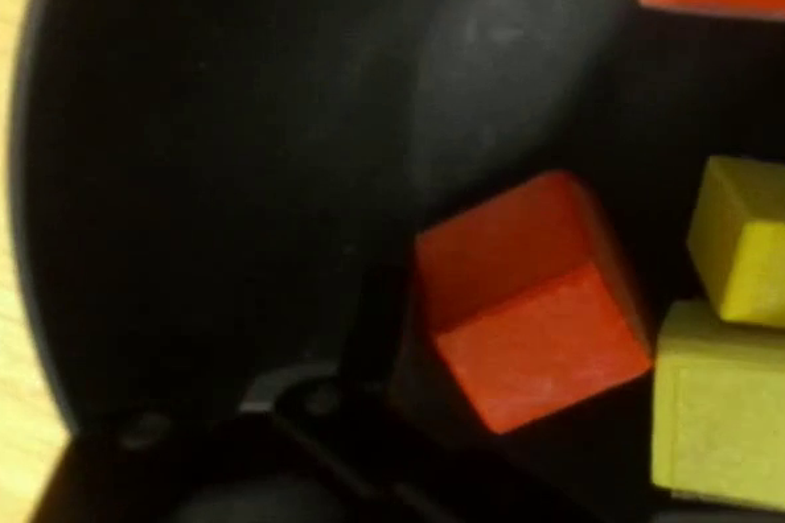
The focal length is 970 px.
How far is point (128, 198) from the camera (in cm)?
12.4
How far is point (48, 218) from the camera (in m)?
0.11
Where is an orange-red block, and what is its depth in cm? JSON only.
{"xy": [535, 316], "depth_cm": 14.4}
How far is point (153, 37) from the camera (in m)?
0.12
